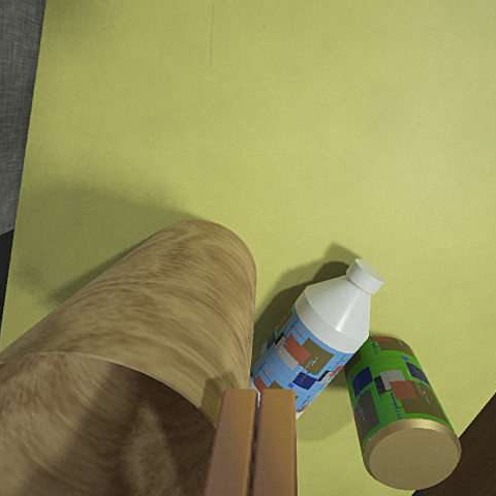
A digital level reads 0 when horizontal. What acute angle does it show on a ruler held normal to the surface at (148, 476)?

Approx. 2°

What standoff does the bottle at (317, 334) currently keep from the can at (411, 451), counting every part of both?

Approx. 1.8cm

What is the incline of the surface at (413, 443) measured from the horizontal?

Approx. 0°

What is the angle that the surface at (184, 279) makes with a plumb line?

Approx. 2°

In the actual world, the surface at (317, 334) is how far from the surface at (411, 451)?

Approx. 10.9cm

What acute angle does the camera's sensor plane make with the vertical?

Approx. 68°

